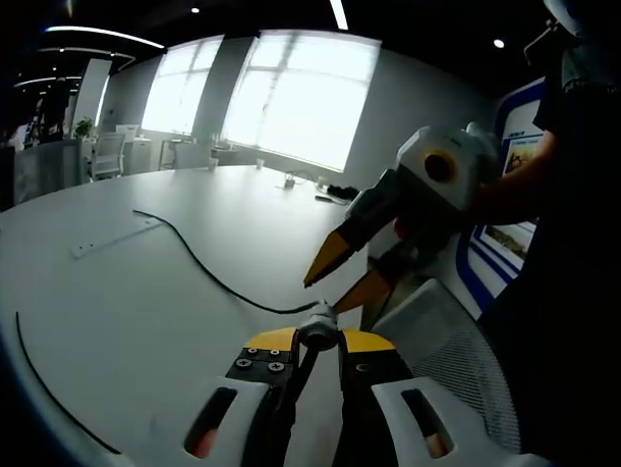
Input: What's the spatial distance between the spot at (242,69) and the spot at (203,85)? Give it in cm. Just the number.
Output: 88.0
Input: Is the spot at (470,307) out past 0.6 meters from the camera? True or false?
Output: True
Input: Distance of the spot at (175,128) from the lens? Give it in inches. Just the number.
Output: 125.3
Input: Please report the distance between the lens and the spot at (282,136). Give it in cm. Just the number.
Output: 269.8
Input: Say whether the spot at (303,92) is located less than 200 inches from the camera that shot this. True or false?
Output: True
